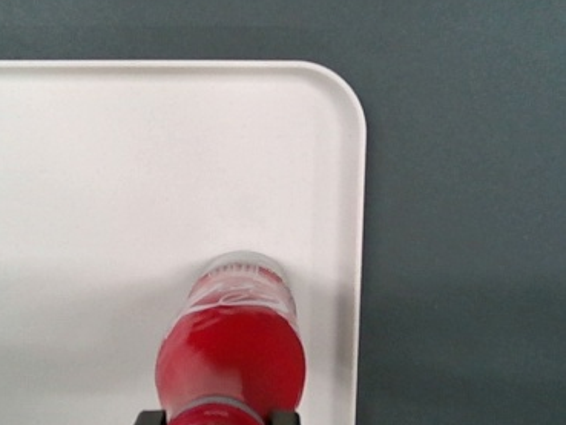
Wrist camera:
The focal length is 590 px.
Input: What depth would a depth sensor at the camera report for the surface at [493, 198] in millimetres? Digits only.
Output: 317
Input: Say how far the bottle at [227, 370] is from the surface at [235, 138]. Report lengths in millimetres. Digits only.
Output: 159
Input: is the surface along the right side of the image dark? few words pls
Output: Yes, it's dark grey.
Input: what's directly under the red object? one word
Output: Tray
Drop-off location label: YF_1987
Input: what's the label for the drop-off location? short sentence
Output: The drop-off location label is YF_1987.
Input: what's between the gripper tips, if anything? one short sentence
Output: A red bottle with a silvery band is between the gripper tips.
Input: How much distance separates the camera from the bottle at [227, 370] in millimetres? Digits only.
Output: 170
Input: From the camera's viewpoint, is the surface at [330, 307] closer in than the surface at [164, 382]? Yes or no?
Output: No.
